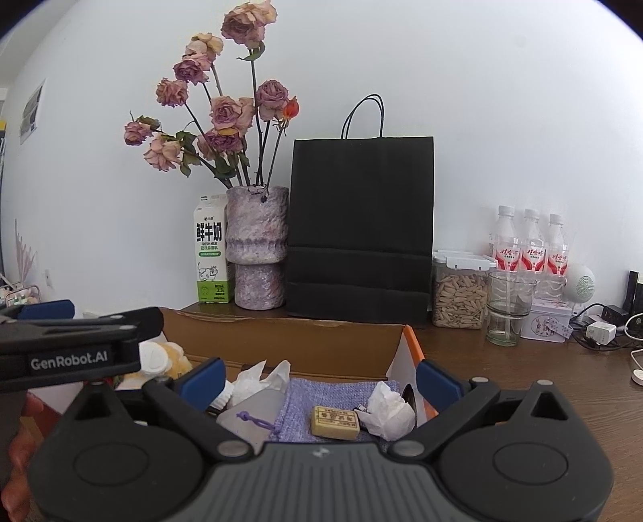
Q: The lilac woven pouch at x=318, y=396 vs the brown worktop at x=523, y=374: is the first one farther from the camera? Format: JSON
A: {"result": false}
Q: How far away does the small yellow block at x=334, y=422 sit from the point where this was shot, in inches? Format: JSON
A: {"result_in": 7.4}
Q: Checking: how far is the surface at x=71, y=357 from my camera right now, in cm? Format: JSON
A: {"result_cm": 9.3}
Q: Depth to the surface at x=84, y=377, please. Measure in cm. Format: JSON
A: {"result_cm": 9.7}
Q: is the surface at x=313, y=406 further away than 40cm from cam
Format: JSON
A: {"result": false}
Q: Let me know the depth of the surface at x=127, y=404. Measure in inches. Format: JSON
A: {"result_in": 2.8}
